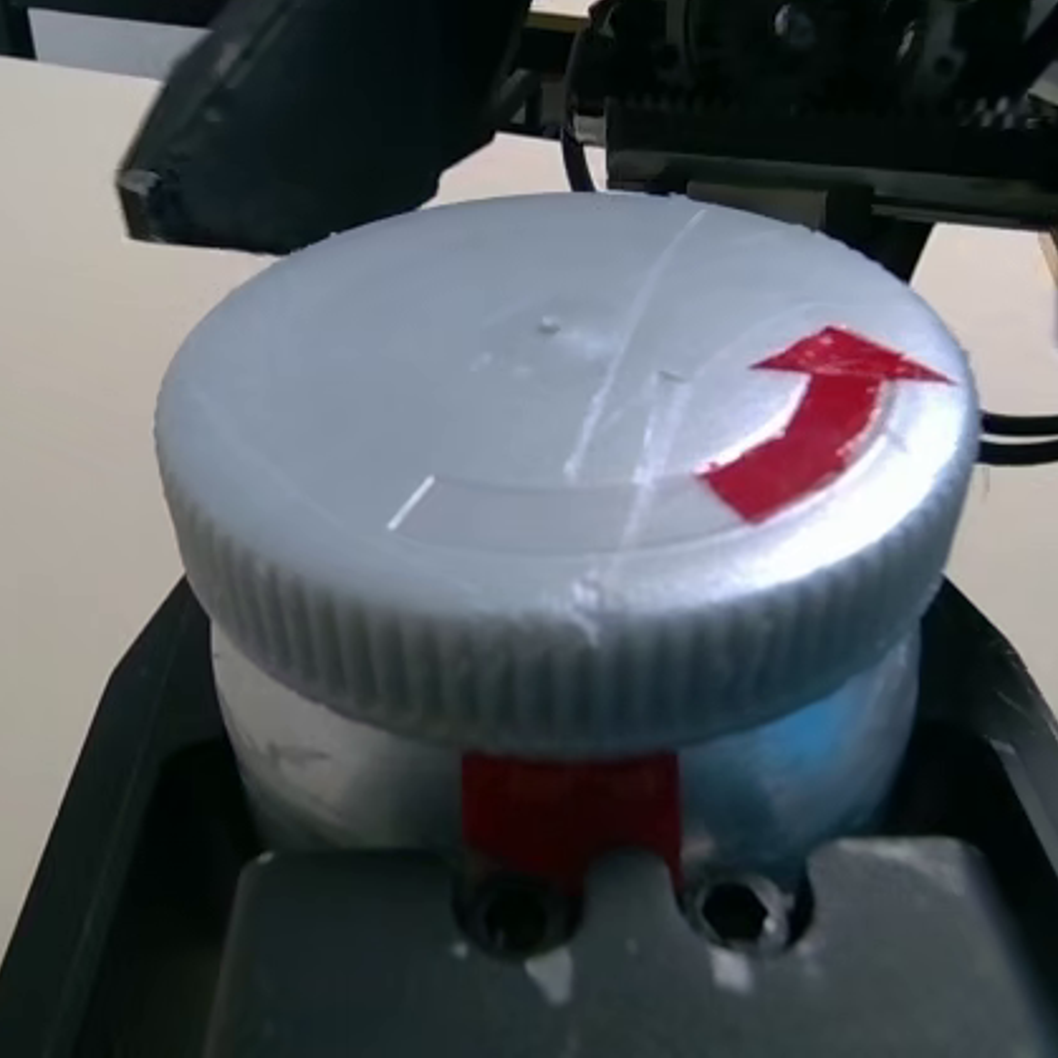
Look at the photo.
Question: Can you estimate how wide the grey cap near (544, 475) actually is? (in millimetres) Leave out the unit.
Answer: 56

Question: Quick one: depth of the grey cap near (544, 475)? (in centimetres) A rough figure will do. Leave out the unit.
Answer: 7

